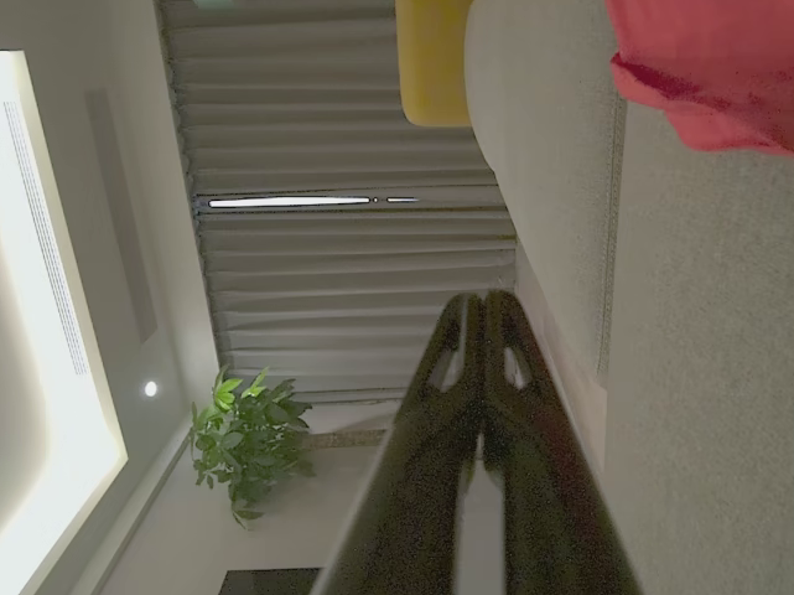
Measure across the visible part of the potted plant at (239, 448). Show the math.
Physical span ≈ 71.1 cm
Opposite edges: (197, 483), (299, 400)
Apparent span = √((299 − 197)² + (483 − 400)²) = 132 px
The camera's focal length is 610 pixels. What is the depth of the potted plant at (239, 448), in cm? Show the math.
Depth = focal length × physical span ÷ apparent span = 610 × 71.1 ÷ 132 = 328.6 cm
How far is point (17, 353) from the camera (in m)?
2.659
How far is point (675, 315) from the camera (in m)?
0.281
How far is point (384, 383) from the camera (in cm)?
426.1
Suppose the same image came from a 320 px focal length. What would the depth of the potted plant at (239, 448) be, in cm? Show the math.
Depth = focal length × physical span ÷ apparent span = 320 × 71.1 ÷ 132 = 172.4 cm
